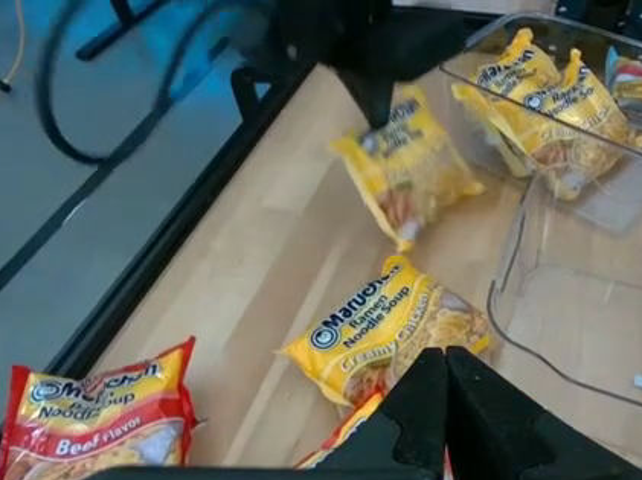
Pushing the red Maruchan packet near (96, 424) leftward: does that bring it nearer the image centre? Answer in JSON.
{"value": "no"}
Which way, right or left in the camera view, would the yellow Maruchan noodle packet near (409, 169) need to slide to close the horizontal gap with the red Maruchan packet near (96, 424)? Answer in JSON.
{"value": "left"}
